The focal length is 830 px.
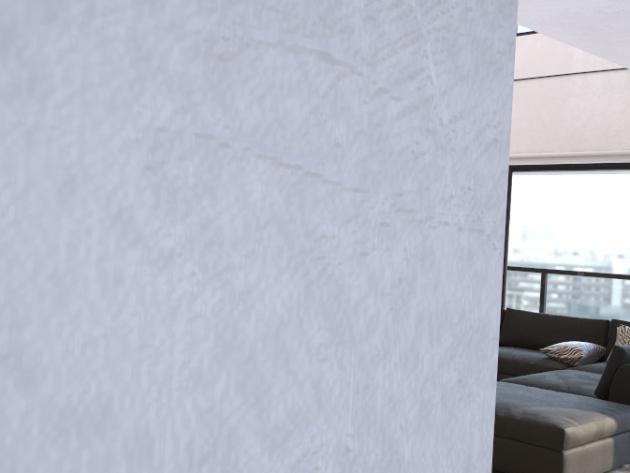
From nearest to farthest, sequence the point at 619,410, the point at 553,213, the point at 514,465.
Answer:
the point at 514,465, the point at 619,410, the point at 553,213

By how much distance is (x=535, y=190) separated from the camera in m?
8.18

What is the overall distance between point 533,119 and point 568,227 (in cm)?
109

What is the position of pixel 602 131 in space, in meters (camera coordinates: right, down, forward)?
(2.57, -0.94, 7.67)

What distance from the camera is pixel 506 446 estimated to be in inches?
182

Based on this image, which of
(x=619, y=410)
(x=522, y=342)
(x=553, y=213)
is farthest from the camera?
(x=553, y=213)

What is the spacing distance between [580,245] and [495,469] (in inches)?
146

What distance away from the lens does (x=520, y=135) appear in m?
8.22

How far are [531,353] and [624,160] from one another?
194 cm

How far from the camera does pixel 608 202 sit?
770cm

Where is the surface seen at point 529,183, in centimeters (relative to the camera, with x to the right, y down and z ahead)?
(207, -52, 823)

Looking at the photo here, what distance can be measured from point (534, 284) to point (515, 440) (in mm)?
3758

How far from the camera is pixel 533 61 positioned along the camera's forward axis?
8158mm

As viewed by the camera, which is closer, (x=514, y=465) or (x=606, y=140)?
(x=514, y=465)

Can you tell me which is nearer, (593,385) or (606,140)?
(593,385)

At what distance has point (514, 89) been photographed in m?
8.28

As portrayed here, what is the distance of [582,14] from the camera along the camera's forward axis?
9.20ft

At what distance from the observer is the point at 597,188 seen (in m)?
7.77

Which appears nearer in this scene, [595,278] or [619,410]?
[619,410]

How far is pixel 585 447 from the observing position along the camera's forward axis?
4.60m

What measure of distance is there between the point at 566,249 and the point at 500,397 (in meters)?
3.35

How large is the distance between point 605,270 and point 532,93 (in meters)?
1.82

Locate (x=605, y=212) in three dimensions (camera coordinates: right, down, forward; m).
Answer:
(2.61, -0.22, 7.72)
